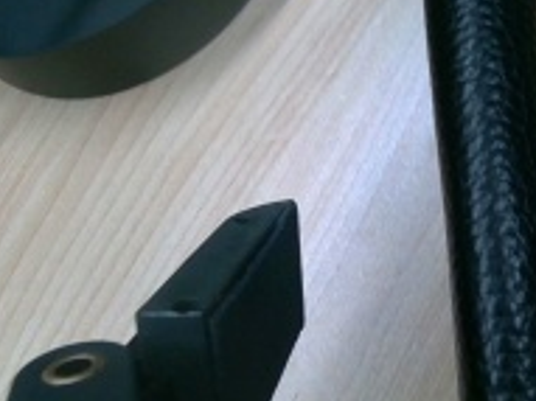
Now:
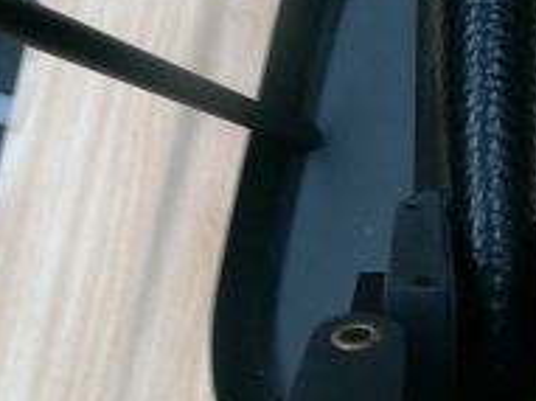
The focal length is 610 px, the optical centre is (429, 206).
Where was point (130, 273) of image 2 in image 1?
out of view
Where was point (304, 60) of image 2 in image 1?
out of view
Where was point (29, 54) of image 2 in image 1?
out of view
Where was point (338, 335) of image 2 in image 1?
on the gripper
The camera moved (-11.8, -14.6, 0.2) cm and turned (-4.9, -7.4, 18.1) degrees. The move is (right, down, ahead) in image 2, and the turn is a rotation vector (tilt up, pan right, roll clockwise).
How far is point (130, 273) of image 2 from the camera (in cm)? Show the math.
Match in image 1: out of view, so can't triangulate
Depth ≈ 32.1 cm
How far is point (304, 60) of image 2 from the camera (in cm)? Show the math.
Match in image 1: out of view, so can't triangulate
Depth ≈ 27.6 cm
